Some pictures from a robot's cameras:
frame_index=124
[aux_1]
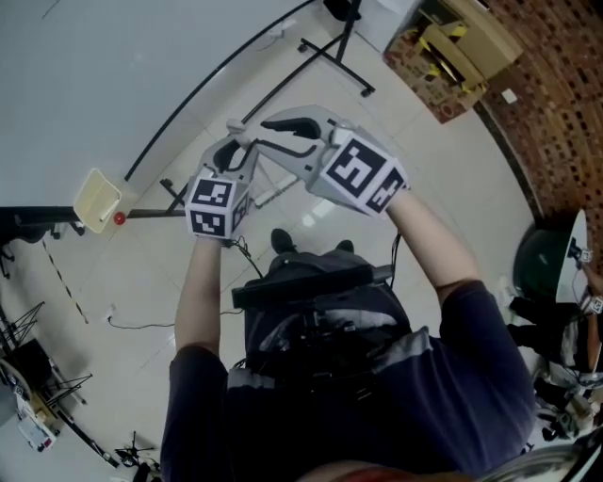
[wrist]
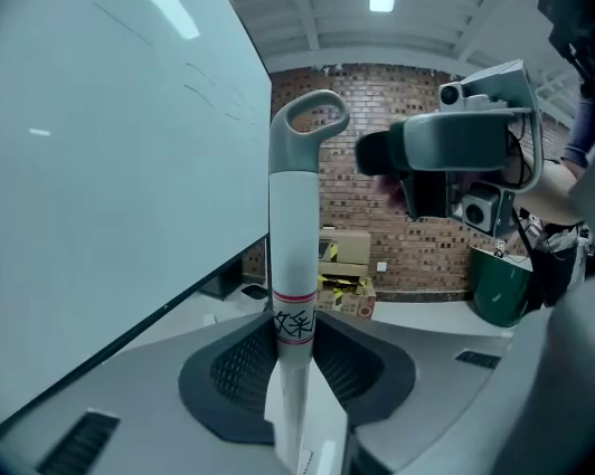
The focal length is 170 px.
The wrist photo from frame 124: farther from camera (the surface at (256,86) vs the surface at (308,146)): surface at (256,86)
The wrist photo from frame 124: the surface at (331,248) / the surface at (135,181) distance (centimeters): 127.4
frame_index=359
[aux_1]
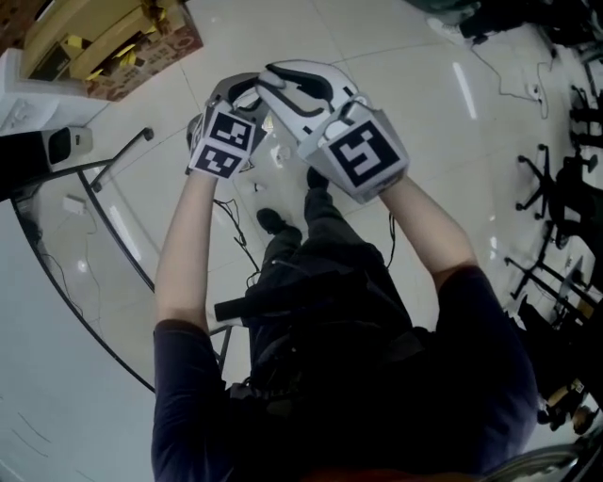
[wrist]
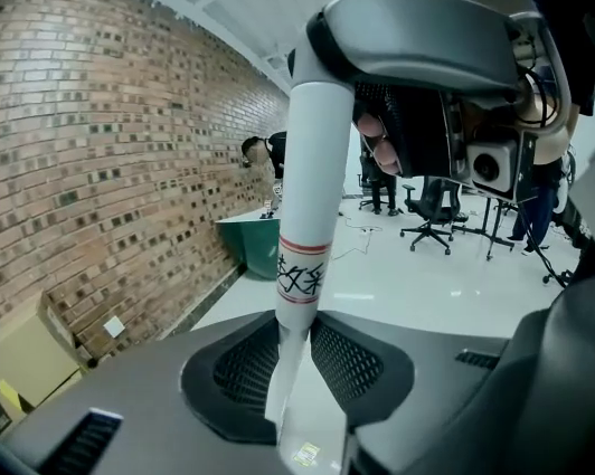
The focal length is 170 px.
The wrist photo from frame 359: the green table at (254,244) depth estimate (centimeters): 120.6
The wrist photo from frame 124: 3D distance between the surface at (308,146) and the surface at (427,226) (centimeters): 184.9
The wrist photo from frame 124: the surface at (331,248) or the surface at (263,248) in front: surface at (331,248)
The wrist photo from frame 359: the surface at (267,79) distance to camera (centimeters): 196.5
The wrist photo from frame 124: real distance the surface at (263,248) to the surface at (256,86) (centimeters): 152.1
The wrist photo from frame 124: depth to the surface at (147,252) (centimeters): 23.3
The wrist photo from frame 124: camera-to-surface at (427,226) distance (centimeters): 141.5
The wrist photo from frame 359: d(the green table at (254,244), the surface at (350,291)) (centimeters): 82.7
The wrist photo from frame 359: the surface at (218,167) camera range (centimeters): 130.2
